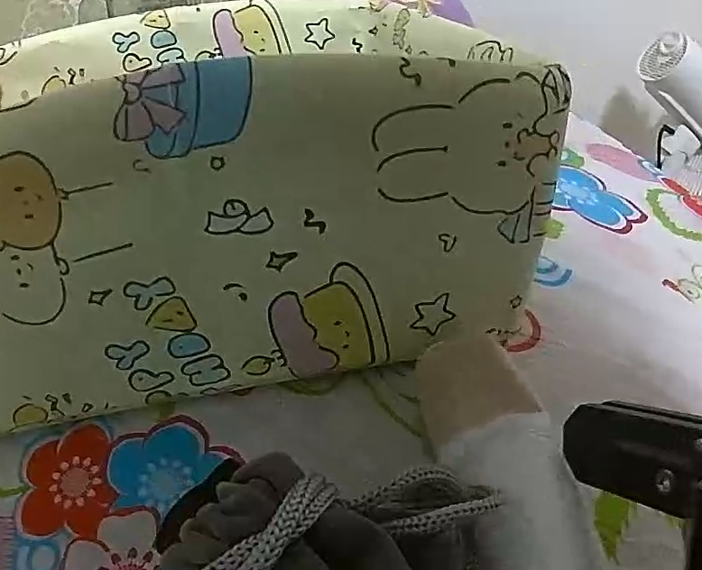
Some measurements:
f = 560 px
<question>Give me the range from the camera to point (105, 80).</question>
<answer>99 millimeters.</answer>
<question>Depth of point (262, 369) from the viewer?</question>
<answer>155 millimeters.</answer>
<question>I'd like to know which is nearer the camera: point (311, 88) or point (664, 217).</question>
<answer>Point (311, 88).</answer>
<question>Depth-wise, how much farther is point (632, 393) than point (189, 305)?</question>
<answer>40 millimeters.</answer>
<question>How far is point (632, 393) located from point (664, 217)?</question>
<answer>174 millimeters.</answer>
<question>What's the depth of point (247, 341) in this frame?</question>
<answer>148 millimeters.</answer>
